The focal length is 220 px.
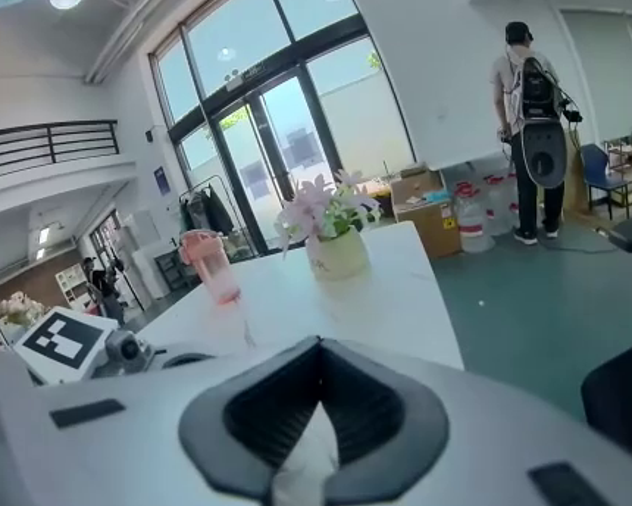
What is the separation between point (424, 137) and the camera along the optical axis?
6.516 ft

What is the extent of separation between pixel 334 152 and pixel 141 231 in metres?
3.663

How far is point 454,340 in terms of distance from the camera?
0.640ft

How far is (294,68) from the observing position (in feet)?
7.501

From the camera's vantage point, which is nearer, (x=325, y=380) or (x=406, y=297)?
(x=325, y=380)

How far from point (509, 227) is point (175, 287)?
15.883 feet

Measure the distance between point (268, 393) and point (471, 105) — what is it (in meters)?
2.703

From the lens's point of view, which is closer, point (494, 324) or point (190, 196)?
point (494, 324)

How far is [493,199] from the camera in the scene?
154.1cm

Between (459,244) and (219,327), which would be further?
(459,244)

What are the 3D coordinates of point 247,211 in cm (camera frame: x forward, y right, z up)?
(330.1, -105.8, 63.6)

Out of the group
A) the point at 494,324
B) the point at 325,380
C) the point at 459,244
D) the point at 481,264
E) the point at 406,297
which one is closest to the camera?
the point at 325,380

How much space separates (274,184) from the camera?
3036 millimetres

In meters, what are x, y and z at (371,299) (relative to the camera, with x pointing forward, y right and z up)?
(0.321, 0.081, -0.069)

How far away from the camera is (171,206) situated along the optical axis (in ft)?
10.720

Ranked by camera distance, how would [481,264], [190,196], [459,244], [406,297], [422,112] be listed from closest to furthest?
[406,297]
[481,264]
[459,244]
[422,112]
[190,196]

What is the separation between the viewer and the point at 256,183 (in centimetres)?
311.3

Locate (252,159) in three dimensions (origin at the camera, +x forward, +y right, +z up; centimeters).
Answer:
(298.3, -93.9, 134.1)

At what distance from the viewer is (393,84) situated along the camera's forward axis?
1870 millimetres

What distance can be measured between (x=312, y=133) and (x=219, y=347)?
9.303ft

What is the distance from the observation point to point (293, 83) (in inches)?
94.40

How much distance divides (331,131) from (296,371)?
2.908 meters

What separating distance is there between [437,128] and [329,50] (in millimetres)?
1647
